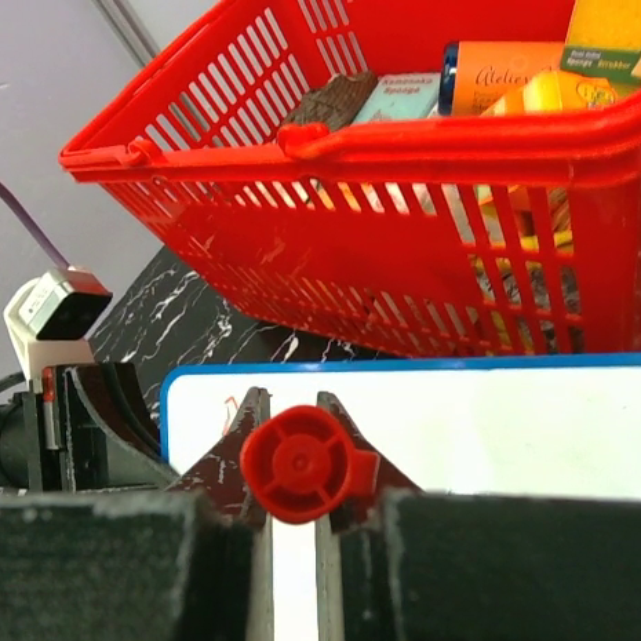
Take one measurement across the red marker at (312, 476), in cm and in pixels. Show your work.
True size ≈ 1.6 cm
Endpoints: (290, 409), (325, 515)
Apparent size = √((325 - 290)² + (515 - 409)²) = 112 px
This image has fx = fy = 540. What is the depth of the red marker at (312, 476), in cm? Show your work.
Distance = focal length · true size / apparent size = 540 · 1.6 / 112 = 7.7 cm
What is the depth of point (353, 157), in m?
0.232
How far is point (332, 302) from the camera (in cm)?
41.9
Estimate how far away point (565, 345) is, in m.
0.294
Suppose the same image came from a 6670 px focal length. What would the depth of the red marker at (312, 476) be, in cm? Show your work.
Distance = focal length · true size / apparent size = 6670 · 1.6 / 112 = 95.3 cm
